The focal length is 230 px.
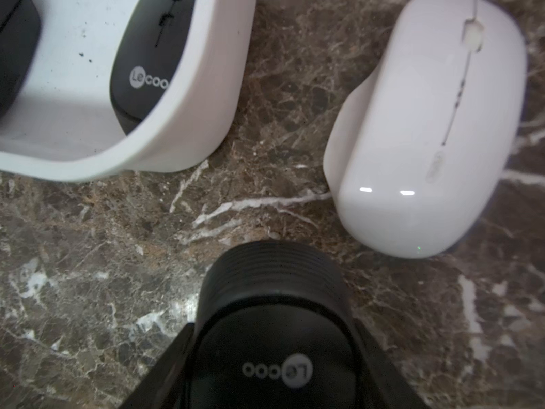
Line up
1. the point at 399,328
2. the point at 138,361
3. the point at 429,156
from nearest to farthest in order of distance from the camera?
the point at 429,156 → the point at 399,328 → the point at 138,361

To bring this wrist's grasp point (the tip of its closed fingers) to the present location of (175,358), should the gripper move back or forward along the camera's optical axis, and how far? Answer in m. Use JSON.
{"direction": "back", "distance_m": 0.021}

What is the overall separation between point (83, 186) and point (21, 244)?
6.4cm

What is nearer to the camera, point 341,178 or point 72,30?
point 341,178

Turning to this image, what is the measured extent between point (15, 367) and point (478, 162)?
295 mm

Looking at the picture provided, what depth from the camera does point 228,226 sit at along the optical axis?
0.133 metres

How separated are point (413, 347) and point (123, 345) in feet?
0.560

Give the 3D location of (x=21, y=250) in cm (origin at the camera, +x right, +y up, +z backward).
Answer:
(-17.7, -3.0, -15.7)

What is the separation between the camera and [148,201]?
0.141m

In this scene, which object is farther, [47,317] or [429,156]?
[47,317]

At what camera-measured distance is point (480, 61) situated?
89mm

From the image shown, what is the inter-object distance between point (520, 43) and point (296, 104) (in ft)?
0.309

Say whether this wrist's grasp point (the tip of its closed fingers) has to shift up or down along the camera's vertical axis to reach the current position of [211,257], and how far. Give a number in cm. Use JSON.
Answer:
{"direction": "up", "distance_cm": 2.2}

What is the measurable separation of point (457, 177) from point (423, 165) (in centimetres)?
1.3

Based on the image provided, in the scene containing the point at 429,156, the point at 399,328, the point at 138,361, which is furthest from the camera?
the point at 138,361

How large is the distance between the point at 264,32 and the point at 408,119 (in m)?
0.092

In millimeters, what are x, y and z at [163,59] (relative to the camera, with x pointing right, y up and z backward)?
(-49, 61, -102)

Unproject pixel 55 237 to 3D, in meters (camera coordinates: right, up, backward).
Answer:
(-0.149, -0.021, -0.152)

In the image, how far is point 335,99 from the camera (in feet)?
0.405

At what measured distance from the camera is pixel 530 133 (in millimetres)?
111

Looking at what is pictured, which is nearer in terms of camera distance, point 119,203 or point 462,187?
point 462,187

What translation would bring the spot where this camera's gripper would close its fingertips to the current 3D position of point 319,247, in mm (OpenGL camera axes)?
(27, 29, -30)

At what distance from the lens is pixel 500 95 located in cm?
9.0

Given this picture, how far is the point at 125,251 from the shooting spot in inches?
5.66

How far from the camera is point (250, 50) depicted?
13.1 cm

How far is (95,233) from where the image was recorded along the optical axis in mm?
147

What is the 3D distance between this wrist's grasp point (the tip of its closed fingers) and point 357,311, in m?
0.055
